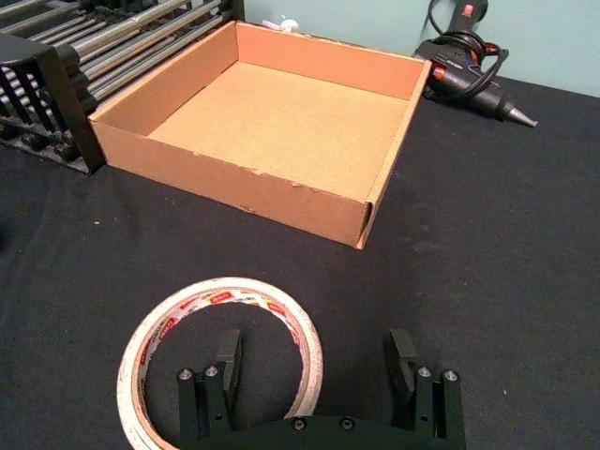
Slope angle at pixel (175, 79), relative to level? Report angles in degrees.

89°

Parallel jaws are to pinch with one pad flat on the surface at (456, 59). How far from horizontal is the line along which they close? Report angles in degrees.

64°

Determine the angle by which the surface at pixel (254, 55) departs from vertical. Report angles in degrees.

2°

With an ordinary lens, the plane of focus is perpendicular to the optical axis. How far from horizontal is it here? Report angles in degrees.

42°

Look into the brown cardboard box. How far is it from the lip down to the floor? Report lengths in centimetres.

3.8 cm

